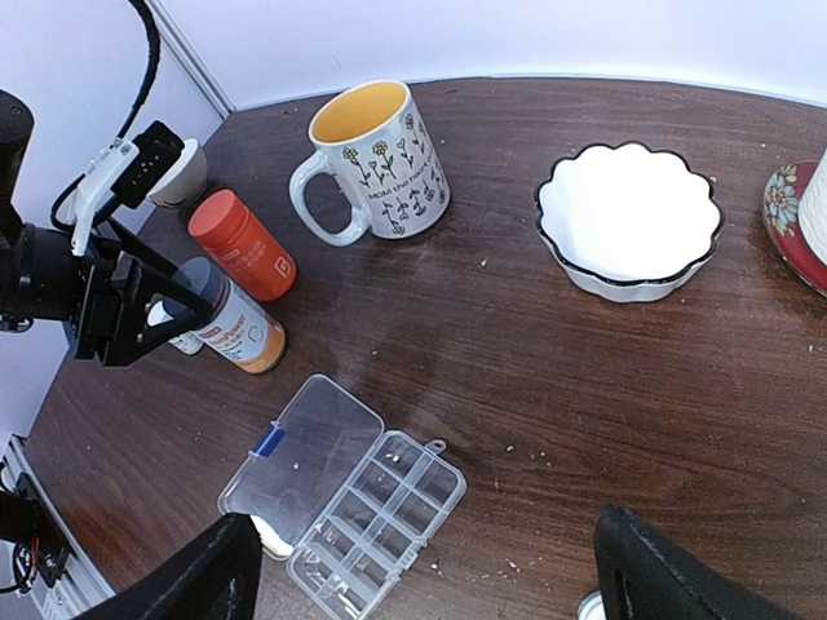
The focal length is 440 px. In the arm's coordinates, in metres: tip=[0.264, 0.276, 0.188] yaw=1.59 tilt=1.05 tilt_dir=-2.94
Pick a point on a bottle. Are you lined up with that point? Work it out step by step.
Bottle: pixel (228, 231)
Spot straight below the gripper: (522, 556)
Error right in the picture: about -0.191 m
Error up in the picture: about 0.237 m
Picture right, in the arm's axes = (cos(yaw), sin(yaw)) = (cos(1.59), sin(1.59)) = (-0.019, 1.000)
Picture up, in the arm's axes = (-sin(yaw), cos(yaw)) = (-1.000, -0.019)
Move = error right * picture right + error up * picture up = -0.191 * (-0.019, 1.000) + 0.237 * (-1.000, -0.019) = (-0.233, -0.196) m
New position = tip + move = (0.264, 0.276) + (-0.233, -0.196) = (0.031, 0.080) m
Length of the move = sqrt((-0.233)^2 + (-0.196)^2) = 0.304 m
Lined up (within 0.02 m)? 0.304 >= 0.02, so no
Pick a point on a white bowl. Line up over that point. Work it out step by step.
White bowl: pixel (629, 220)
Spot straight below the gripper: (522, 556)
Error right in the picture: about 0.118 m
Error up in the picture: about 0.224 m
Picture right, in the arm's axes = (cos(yaw), sin(yaw)) = (cos(1.59), sin(1.59)) = (-0.019, 1.000)
Picture up, in the arm's axes = (-sin(yaw), cos(yaw)) = (-1.000, -0.019)
Move = error right * picture right + error up * picture up = 0.118 * (-0.019, 1.000) + 0.224 * (-1.000, -0.019) = (-0.226, 0.114) m
New position = tip + move = (0.264, 0.276) + (-0.226, 0.114) = (0.038, 0.390) m
Length of the move = sqrt((-0.226)^2 + 0.114^2) = 0.253 m
Lined up to begin with (within 0.02 m)? 0.253 >= 0.02, so no
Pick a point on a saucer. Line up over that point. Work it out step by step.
Saucer: pixel (785, 187)
Spot straight below the gripper: (522, 556)
Error right in the picture: about 0.273 m
Error up in the picture: about 0.228 m
Picture right, in the arm's axes = (cos(yaw), sin(yaw)) = (cos(1.59), sin(1.59)) = (-0.019, 1.000)
Picture up, in the arm's axes = (-sin(yaw), cos(yaw)) = (-1.000, -0.019)
Move = error right * picture right + error up * picture up = 0.273 * (-0.019, 1.000) + 0.228 * (-1.000, -0.019) = (-0.233, 0.269) m
New position = tip + move = (0.264, 0.276) + (-0.233, 0.269) = (0.031, 0.545) m
Length of the move = sqrt((-0.233)^2 + 0.269^2) = 0.356 m
Lined up to begin with (within 0.02 m)? 0.356 >= 0.02, so no
